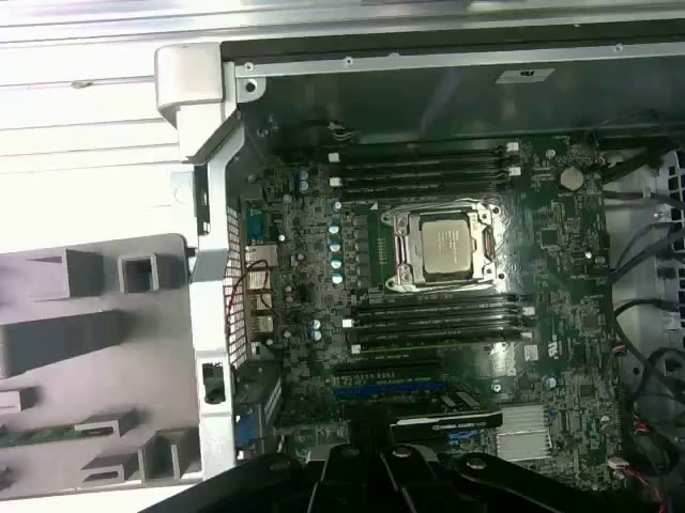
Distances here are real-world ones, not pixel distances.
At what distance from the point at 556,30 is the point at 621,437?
330 millimetres

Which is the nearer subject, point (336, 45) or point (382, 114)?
point (336, 45)

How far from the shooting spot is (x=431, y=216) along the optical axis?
356 mm

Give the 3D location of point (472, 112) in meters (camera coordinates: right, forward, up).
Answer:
(0.096, 0.309, 0.110)

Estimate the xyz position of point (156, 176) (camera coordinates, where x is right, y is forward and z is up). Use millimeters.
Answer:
(-163, 375, 76)

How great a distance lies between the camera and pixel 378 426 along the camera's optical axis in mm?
143

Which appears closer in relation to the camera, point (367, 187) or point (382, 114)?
point (382, 114)

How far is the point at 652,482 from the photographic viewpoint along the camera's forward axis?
347 mm

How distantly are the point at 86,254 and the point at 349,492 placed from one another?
1.114 feet

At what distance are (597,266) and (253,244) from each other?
0.291m

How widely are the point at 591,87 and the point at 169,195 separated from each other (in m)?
0.333

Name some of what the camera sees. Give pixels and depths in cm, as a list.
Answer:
- memory stick (42,433): 35.2 cm
- grey plate (162,363): 36.4 cm

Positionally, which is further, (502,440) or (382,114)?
(502,440)

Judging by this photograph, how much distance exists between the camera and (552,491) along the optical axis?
98 mm

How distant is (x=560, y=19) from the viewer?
370 millimetres

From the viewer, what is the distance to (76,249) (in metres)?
0.369

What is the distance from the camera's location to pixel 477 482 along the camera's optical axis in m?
0.106

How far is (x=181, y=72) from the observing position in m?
0.209
